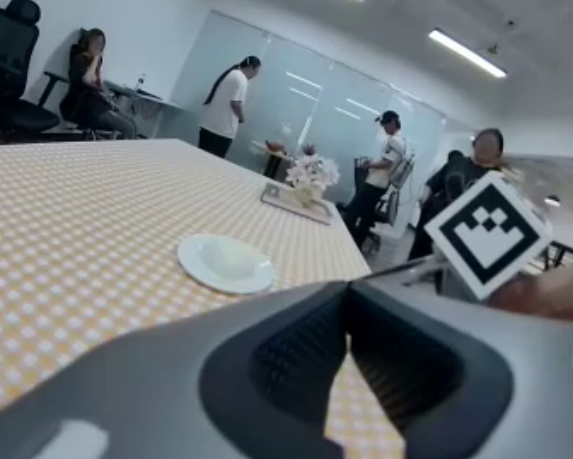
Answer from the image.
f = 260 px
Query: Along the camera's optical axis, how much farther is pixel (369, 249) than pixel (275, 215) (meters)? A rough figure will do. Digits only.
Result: 2.4
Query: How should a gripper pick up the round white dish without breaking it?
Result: Grip its rim gently and keep it level
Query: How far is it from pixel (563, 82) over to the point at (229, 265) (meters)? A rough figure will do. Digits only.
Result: 4.8
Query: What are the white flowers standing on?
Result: A tray on the table
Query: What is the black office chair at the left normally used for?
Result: Sitting at a desk
